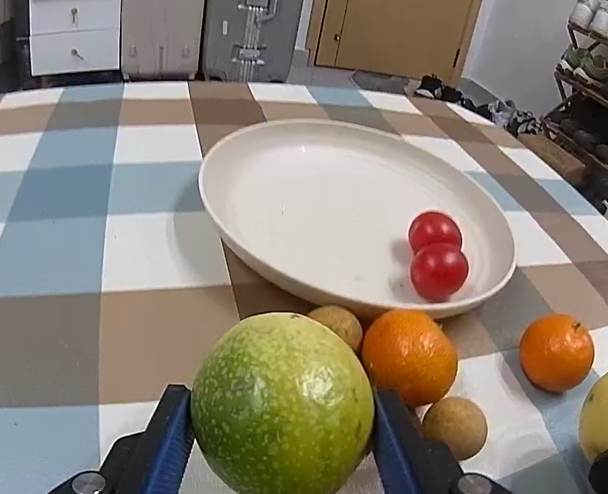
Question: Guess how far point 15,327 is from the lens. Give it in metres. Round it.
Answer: 0.21 m

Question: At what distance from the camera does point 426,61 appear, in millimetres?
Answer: 2606 mm

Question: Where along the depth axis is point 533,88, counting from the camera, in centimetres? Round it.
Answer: 221 cm

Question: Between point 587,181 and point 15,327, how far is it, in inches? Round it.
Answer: 81 in

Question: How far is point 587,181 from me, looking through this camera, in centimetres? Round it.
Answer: 168 cm

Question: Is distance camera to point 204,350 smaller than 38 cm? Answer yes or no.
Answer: yes

